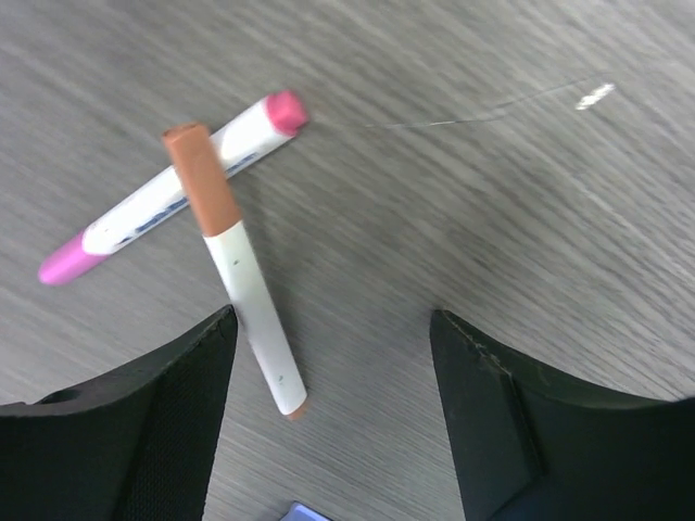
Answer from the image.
| pixel (279, 358)-pixel (579, 256) closer to camera | Pixel (579, 256). |
| the pink-capped pen @ (164, 195) depth from viewpoint | 13.3 cm. |
| Euclidean distance pixel (279, 358) to the pink-capped pen @ (164, 195) | 7.0 cm. |
| pixel (640, 267) z-depth | 13.0 cm. |
| estimated depth of pixel (590, 107) | 11.1 cm. |
| depth at pixel (42, 225) | 16.0 cm. |
